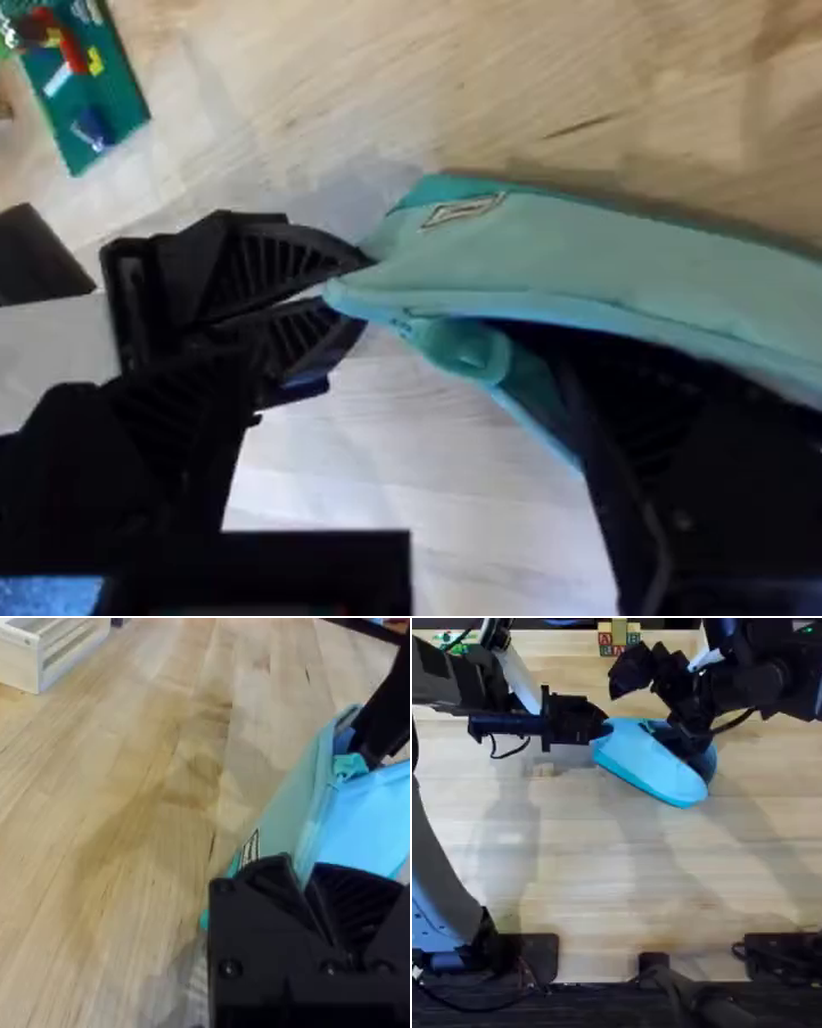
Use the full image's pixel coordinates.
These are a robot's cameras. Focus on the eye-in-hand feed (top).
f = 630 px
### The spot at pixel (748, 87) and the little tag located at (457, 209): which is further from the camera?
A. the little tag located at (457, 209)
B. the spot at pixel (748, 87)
A.

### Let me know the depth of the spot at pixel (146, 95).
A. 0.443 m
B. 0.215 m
A.

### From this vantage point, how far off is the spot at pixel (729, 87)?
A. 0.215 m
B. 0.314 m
A.

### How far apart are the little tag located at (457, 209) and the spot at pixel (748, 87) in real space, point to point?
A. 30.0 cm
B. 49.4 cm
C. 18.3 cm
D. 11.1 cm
D.

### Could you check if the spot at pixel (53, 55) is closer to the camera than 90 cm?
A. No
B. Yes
B.

